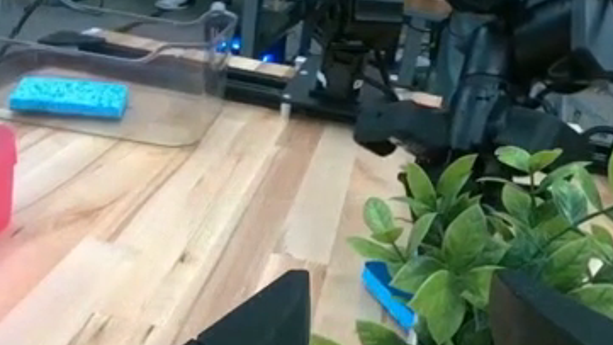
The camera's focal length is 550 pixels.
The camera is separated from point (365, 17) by 24.1 in.
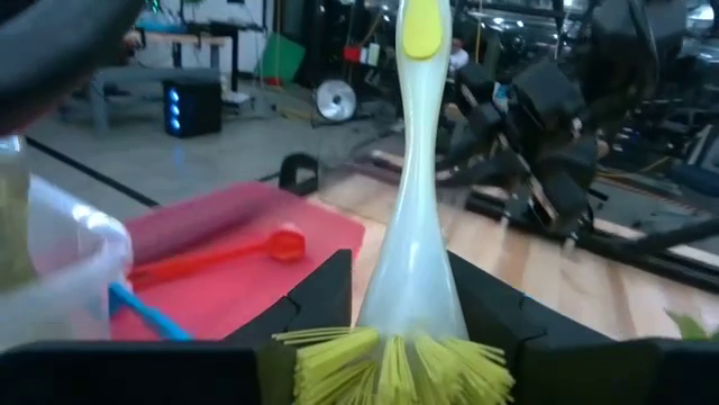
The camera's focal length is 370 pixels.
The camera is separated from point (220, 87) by 133.1 in.
